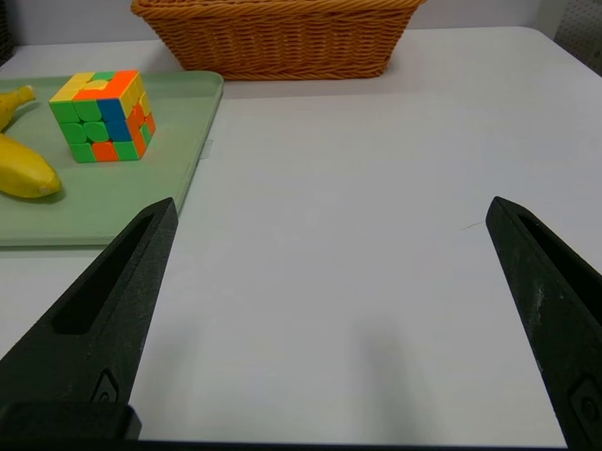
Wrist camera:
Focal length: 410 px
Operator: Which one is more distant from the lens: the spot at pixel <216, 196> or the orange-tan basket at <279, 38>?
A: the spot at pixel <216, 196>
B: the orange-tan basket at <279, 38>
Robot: B: the orange-tan basket at <279, 38>
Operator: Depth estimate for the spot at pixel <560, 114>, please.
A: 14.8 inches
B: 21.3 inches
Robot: A: 14.8 inches
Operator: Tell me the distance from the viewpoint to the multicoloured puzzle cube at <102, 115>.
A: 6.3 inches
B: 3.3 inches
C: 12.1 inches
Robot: C: 12.1 inches
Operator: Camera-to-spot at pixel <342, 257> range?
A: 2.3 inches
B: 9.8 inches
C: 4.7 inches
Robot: B: 9.8 inches
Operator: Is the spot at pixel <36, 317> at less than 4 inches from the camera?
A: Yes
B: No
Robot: B: No
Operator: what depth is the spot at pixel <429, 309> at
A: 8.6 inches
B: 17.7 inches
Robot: A: 8.6 inches
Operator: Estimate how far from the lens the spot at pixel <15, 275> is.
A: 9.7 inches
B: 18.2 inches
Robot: A: 9.7 inches
